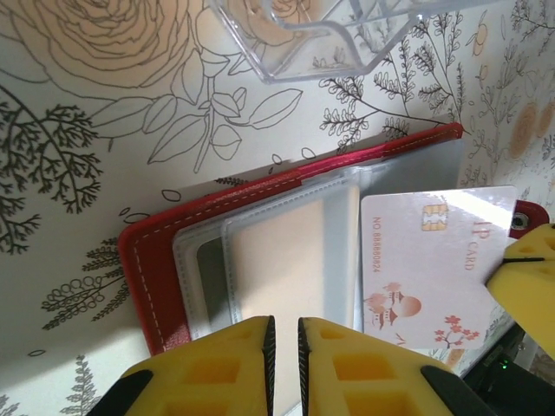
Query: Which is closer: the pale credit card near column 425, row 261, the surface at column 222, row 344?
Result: the surface at column 222, row 344
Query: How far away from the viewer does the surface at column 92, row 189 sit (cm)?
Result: approximately 7.6 cm
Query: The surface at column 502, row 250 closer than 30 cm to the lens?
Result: yep
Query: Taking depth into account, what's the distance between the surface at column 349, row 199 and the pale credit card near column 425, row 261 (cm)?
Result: approximately 4.1 cm
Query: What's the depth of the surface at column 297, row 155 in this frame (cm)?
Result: approximately 11.1 cm
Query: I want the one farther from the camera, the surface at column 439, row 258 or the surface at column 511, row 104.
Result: the surface at column 511, row 104
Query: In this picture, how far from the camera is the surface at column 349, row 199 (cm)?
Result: approximately 12.7 cm
